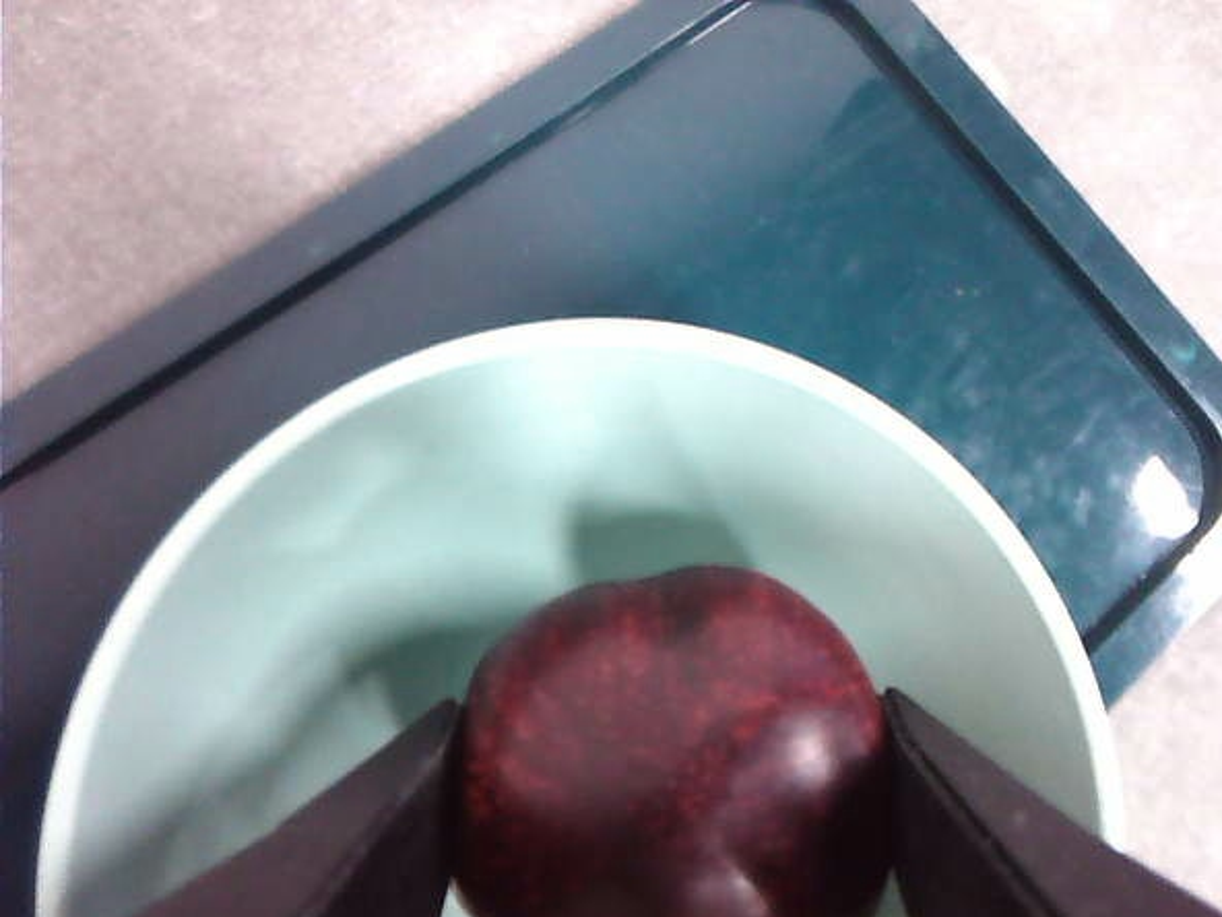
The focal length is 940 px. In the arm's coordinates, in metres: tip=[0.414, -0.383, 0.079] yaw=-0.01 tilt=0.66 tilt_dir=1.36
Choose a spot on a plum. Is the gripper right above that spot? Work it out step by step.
Plum: pixel (671, 775)
Going straight down, the gripper lands at: (683, 722)
Error right in the image ≈ -0.006 m
Error up in the image ≈ -0.007 m
Image right, in the arm's axes = (cos(yaw), sin(yaw)) = (cos(-0.01), sin(-0.01)) = (1.000, -0.010)
Image up, in the arm's axes = (-sin(yaw), cos(yaw)) = (0.010, 1.000)
Move = error right · image right + error up · image up = -0.006 · (1.000, -0.010) + (-0.007) · (0.010, 1.000) = (-0.006, -0.007) m
Target = tip + move = (0.414, -0.383) + (-0.006, -0.007) = (0.408, -0.390) m
Distance to move = √((-0.006)² + (-0.007)²) = 0.009 m
Lined up (within 0.02 m)? 0.009 < 0.02, so yes
